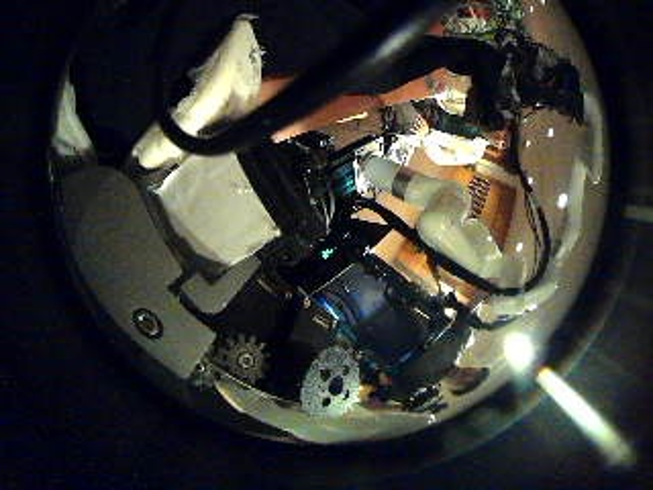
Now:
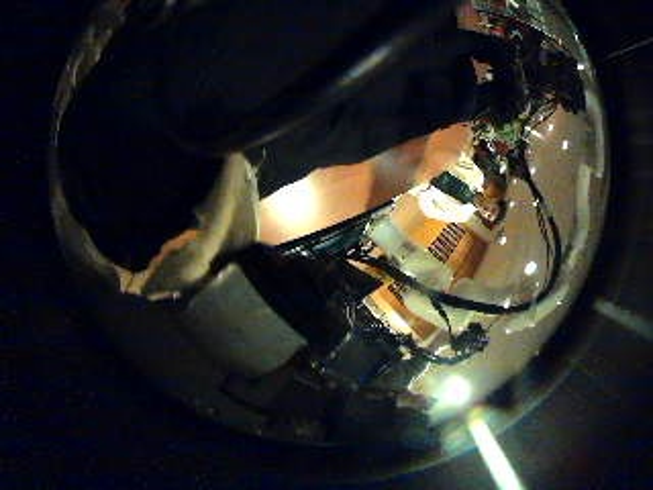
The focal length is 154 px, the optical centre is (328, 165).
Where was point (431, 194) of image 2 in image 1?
[434, 139]
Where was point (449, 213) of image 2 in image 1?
[460, 153]
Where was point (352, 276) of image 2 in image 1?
[358, 228]
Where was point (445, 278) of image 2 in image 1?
[461, 195]
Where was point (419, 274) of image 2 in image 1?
[426, 199]
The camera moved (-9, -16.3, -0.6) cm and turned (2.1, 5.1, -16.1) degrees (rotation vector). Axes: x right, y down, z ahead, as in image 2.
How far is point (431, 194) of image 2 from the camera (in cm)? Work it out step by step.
In image 1: (434, 139)
Lens distortion: too large to triangulate
Estimated depth ≈ 100.0 cm
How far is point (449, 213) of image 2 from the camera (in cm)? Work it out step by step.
In image 1: (460, 153)
Lens distortion: too large to triangulate
Estimated depth ≈ 97.0 cm
